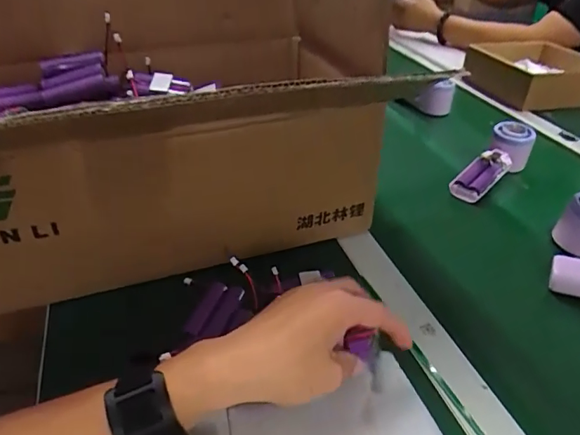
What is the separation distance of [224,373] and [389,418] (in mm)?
142

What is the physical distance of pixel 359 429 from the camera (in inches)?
13.31

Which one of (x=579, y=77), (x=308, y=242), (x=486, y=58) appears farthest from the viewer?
(x=486, y=58)

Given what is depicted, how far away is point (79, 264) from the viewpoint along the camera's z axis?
1.419 ft

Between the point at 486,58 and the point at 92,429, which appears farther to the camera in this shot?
the point at 486,58

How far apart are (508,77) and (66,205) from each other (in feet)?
3.394

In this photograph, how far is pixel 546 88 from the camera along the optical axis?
0.874 metres

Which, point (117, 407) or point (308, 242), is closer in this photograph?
point (117, 407)

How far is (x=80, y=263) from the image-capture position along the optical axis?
432 mm

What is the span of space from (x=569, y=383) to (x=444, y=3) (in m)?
1.479

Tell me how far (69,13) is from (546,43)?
985mm

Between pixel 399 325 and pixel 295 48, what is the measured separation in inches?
18.40

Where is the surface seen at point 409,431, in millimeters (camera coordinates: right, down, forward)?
(86, 154, 340)

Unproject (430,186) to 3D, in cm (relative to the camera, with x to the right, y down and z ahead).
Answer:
(26.2, -5.9, 89.0)

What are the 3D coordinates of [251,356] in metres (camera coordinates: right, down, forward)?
(-0.023, 0.083, 0.286)

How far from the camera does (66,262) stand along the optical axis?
0.418 m

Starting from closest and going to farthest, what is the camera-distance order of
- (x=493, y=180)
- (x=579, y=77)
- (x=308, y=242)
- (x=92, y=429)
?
(x=92, y=429) → (x=308, y=242) → (x=493, y=180) → (x=579, y=77)

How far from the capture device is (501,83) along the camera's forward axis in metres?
1.111

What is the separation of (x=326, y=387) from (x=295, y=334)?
0.141ft

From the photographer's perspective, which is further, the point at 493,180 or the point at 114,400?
the point at 493,180

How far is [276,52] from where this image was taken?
67.5 centimetres

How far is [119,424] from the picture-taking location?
0.270 metres

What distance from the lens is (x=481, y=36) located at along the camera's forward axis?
111.1 centimetres
